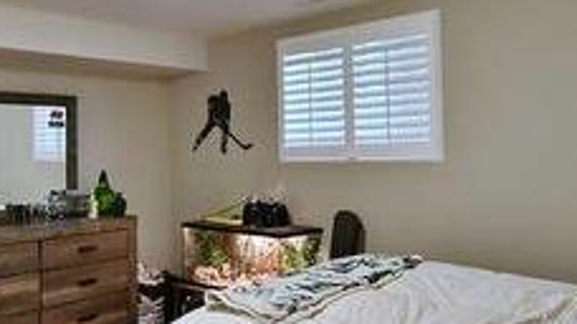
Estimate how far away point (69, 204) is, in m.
4.242
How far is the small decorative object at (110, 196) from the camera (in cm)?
432.4
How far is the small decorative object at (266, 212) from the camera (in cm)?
396.1
